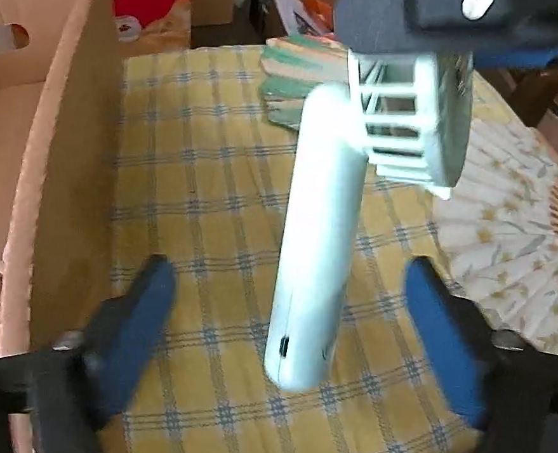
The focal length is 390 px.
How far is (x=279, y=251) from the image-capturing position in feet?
0.851

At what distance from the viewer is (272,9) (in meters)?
0.660

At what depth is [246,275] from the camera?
0.811 feet

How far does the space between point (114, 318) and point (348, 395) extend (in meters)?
0.168

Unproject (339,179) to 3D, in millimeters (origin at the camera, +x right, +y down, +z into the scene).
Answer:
(19, -15, 120)

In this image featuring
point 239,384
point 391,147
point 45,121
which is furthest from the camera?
point 239,384

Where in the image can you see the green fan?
[325,221]

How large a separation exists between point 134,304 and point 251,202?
0.626 ft

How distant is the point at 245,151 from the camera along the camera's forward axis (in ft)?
0.986

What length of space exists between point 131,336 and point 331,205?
0.070 meters

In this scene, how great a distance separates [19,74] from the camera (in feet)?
0.982

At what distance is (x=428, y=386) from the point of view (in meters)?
0.220

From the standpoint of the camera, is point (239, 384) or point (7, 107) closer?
point (239, 384)

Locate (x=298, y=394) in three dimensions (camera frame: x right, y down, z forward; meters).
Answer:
(0.010, 0.097, 0.211)

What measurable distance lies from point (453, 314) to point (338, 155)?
5.9 centimetres

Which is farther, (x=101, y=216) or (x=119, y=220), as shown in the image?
(x=119, y=220)

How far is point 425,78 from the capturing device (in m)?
0.085

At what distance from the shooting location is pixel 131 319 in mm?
87
